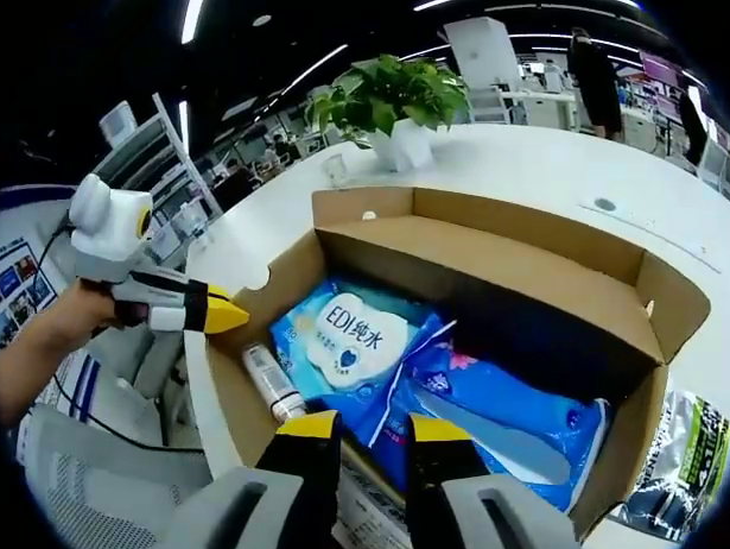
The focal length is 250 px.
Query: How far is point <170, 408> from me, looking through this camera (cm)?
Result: Approximately 117.3 cm.
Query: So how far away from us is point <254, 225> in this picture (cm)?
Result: Approximately 73.3 cm.
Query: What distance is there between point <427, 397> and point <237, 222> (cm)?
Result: Approximately 98.2 cm.
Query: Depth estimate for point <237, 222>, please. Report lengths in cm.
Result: Approximately 89.5 cm.
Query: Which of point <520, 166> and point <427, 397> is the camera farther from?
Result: Point <520, 166>.
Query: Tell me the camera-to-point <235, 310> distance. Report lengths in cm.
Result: Approximately 20.1 cm.
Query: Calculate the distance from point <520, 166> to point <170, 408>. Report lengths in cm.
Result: Approximately 217.4 cm.
